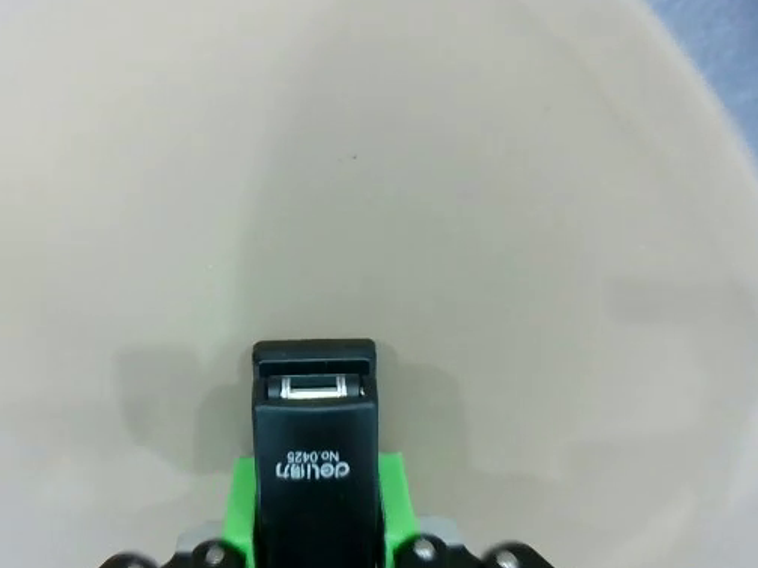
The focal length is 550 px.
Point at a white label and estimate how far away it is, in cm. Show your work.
Position in the image: (303, 464)
Endpoints: (276, 465), (348, 465)
Span in the image = 348 - 276 = 72 px
Physical span ≈ 1.5 cm
Depth = focal length * physical span / span in the image = 550 * 1.5 / 72 = 11.5 cm
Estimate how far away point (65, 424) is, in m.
0.158
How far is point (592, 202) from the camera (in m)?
0.129
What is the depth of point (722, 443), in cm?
16.1
